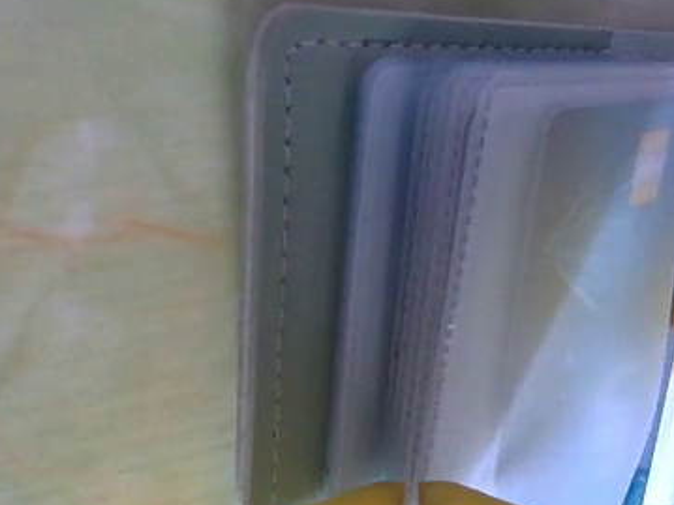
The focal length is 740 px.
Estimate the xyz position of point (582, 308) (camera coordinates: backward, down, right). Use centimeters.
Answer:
(-10.5, 0.8, 3.6)

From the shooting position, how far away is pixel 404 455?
93 mm

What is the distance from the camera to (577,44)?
101 mm

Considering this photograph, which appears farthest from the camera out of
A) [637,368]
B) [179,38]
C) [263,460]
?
[637,368]

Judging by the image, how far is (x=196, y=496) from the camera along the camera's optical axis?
92 mm

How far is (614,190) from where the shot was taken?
9.9cm

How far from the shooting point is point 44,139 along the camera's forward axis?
6.9 centimetres

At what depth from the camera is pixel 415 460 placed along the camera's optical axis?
0.093m

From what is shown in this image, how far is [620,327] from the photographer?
114 millimetres

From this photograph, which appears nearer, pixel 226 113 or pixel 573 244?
pixel 226 113

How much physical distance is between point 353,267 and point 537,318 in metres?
0.030

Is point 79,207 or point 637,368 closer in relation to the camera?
point 79,207

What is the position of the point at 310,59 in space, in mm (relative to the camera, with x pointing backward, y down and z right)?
(-78, -21, -3)

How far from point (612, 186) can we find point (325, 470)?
0.054m

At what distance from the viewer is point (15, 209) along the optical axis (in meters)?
0.070

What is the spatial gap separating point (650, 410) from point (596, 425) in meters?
0.017

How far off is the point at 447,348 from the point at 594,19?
0.175 feet

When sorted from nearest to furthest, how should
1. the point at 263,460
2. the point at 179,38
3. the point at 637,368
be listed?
the point at 179,38 < the point at 263,460 < the point at 637,368

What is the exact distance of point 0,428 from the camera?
7.6cm

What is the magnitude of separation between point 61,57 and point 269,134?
21 mm

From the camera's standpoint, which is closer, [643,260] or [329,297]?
[329,297]

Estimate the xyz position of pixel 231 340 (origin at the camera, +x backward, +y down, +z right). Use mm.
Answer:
(-87, 10, -12)

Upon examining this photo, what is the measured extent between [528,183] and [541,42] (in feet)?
0.076
